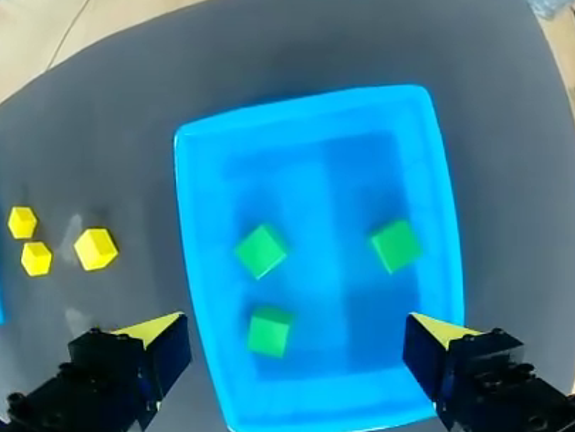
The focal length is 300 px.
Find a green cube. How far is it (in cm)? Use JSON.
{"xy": [261, 252], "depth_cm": 21.3}
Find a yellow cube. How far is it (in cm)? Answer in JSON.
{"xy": [94, 247], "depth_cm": 23.3}
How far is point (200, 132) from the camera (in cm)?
17.8
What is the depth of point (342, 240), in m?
0.239
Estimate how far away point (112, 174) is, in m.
0.263
